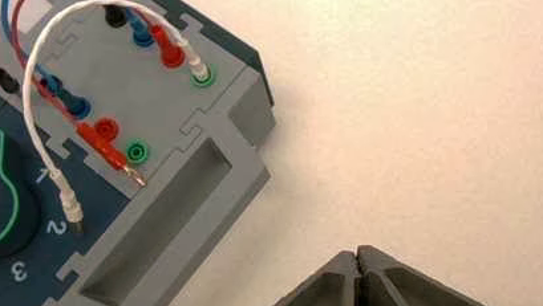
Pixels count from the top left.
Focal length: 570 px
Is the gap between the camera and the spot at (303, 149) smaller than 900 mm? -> Yes.
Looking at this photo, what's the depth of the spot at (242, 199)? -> Around 305 mm.
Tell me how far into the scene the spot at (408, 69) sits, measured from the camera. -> Around 405 mm.
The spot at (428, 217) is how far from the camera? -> Around 366 mm.
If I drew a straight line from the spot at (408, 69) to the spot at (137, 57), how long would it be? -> Around 189 mm.
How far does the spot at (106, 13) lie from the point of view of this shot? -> Around 341 mm.
